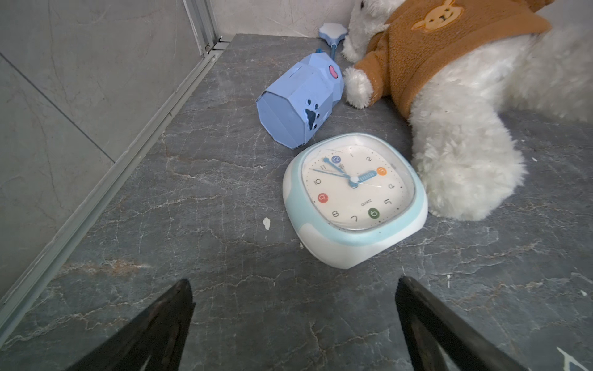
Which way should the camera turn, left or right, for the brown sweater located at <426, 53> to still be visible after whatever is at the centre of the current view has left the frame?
right
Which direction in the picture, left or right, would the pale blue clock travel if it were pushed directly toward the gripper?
left
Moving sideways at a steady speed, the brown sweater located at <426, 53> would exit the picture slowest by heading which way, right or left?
left
